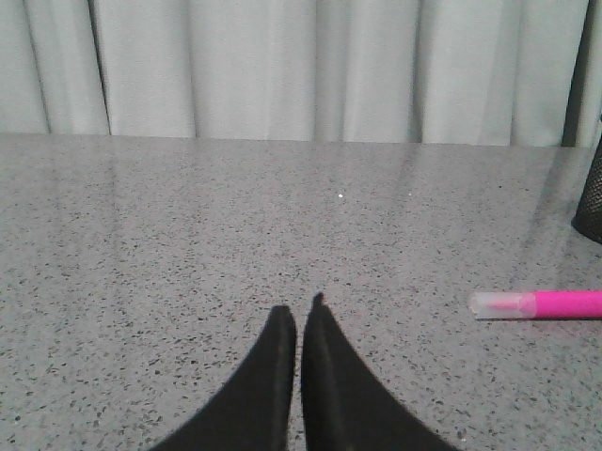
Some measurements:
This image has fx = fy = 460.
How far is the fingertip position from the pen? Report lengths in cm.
20.7 centimetres
